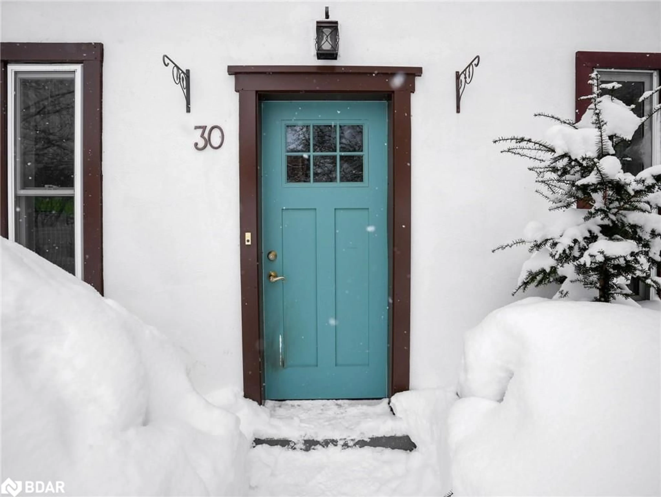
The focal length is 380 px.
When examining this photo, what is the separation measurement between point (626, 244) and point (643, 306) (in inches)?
23.3

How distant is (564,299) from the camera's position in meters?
2.49

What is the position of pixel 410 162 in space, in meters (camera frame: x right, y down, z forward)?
(0.62, -0.66, 2.95)

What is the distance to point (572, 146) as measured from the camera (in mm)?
2232

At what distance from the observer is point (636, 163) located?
3.09m

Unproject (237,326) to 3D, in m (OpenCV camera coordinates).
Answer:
(-0.73, 0.60, 2.99)

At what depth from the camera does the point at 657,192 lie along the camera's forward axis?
2.22 m

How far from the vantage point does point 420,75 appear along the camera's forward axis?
2883 mm

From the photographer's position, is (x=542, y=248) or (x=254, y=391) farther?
(x=254, y=391)

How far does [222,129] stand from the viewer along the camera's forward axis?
2.91 m

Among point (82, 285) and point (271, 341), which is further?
point (271, 341)

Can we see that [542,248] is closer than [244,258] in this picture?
Yes

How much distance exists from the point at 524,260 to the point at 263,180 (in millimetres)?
2174

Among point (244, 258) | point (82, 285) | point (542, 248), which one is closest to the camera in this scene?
point (82, 285)

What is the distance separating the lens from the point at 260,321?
304 cm

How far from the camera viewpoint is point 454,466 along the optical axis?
5.82ft

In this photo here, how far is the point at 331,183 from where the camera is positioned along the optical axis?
3.12m

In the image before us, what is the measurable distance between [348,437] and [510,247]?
1.88 m

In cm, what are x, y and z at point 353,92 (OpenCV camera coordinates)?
(18, -120, 295)

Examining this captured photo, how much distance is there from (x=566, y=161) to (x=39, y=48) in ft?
12.3

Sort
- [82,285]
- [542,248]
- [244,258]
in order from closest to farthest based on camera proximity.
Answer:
[82,285], [542,248], [244,258]

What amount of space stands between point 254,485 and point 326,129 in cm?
257

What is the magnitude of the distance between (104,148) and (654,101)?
432cm
